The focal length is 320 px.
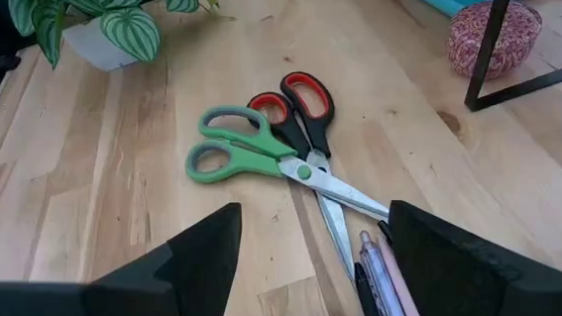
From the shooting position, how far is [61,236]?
27.6 centimetres

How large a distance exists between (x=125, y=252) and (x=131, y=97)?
0.195 metres

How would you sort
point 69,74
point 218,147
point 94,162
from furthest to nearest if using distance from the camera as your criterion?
point 69,74
point 94,162
point 218,147

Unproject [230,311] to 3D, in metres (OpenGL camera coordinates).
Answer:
(-0.033, -0.099, -0.206)

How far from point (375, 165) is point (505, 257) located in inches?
7.06

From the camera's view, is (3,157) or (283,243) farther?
(3,157)

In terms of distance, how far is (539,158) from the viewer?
0.706ft

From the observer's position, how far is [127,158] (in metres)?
0.313

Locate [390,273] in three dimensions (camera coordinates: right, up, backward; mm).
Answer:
(65, -69, -189)

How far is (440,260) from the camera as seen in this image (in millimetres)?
76

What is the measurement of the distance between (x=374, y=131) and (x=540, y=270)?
208 millimetres

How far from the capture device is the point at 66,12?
0.333 metres

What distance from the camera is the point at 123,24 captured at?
12.66 inches

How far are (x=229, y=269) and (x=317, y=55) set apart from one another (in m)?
0.287

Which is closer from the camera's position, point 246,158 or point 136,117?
point 246,158

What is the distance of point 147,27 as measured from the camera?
0.334 meters

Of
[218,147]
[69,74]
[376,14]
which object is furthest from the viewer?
[69,74]

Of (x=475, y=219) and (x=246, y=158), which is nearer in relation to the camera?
(x=475, y=219)

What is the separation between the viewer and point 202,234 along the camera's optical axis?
0.258ft

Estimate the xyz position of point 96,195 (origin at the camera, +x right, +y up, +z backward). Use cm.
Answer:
(-16.9, -3.5, -29.5)

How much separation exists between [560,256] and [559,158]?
0.070m

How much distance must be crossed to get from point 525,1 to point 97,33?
0.450 meters

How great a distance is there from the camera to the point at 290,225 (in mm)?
231
